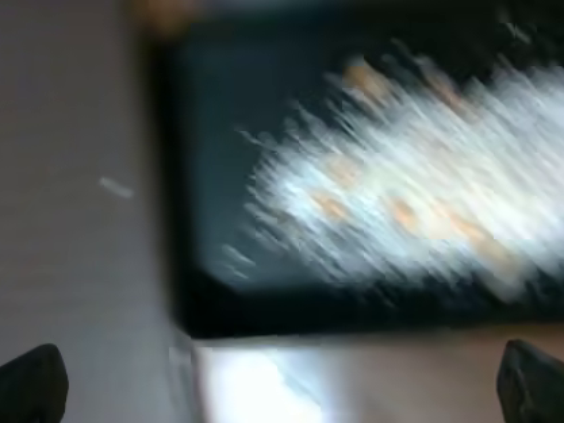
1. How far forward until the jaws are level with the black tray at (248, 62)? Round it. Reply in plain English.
That'd be 22 cm.
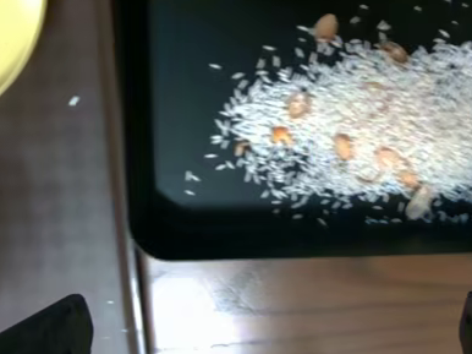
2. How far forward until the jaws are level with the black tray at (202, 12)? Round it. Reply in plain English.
That'd be 21 cm.
